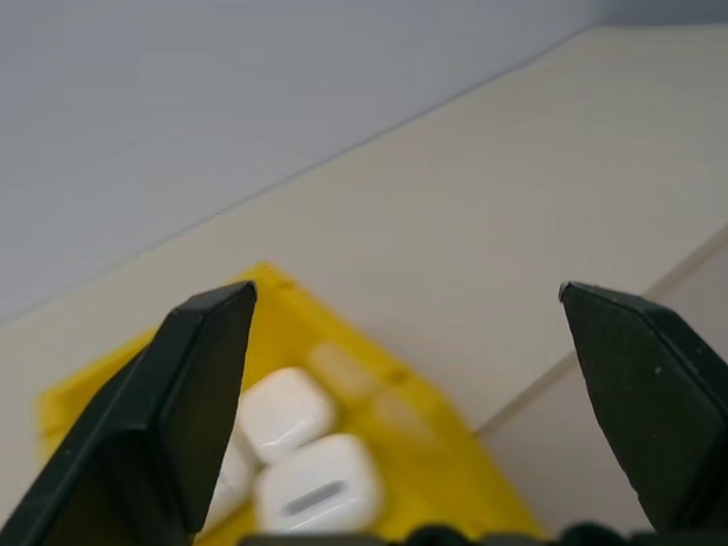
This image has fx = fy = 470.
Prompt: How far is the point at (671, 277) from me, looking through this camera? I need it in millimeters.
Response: The point at (671, 277) sits about 257 millimeters away.

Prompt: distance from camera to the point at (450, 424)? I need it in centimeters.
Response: 13.6 centimeters from the camera.

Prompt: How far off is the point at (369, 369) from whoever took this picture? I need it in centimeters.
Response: It's 15.6 centimeters away.

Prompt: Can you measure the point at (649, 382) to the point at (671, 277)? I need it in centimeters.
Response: Looks like 22.6 centimeters.

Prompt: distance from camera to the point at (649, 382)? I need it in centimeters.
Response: About 7.2 centimeters.

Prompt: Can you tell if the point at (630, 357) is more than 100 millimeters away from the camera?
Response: Nope

